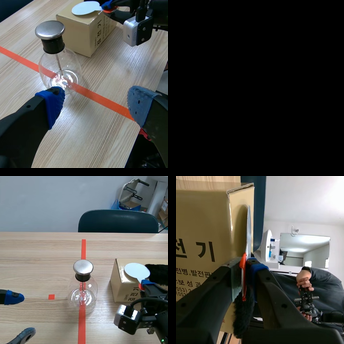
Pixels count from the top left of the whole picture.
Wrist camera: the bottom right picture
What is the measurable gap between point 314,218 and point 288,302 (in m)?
2.615

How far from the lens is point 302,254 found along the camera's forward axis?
314.6 centimetres

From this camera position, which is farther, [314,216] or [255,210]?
[314,216]

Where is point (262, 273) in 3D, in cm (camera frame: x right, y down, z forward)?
(0.2, 0.9, 9.8)

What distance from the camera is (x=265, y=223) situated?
108.26 inches

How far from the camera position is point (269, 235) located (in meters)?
2.488

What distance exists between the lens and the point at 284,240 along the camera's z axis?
2960 millimetres

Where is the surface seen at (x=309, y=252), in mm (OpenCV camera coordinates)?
(1148, -166, 3158)

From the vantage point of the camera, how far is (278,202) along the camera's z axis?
2013 mm

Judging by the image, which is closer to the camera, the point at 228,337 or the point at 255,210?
the point at 228,337

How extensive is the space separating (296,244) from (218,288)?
10.315 ft

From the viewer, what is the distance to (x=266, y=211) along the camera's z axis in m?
2.366

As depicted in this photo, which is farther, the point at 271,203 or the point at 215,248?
the point at 271,203

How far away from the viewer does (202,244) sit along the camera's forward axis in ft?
0.392

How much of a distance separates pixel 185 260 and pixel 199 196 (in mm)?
64

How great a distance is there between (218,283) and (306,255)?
3.238 m

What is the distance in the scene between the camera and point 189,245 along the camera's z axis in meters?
0.122
